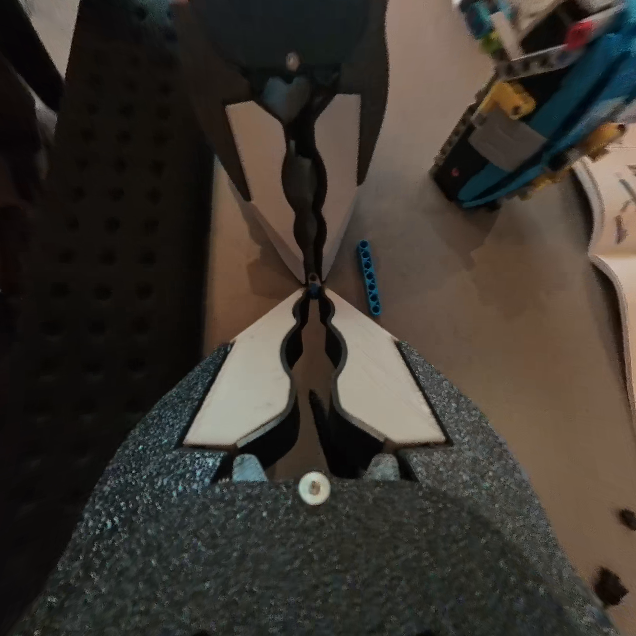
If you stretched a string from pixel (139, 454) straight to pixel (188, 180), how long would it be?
Roughly 17.7 centimetres.
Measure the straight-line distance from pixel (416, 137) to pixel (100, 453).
Roughly 30.8 centimetres.
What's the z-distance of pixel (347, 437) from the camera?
Roughly 7.2 centimetres.
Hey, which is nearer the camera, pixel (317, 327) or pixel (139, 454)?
Pixel (139, 454).
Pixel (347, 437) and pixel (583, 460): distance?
Roughly 21.4 centimetres.
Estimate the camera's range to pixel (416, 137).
Roughly 22.1 centimetres.
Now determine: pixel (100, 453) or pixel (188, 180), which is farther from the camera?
Pixel (188, 180).
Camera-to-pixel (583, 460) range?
Roughly 18.2 centimetres.
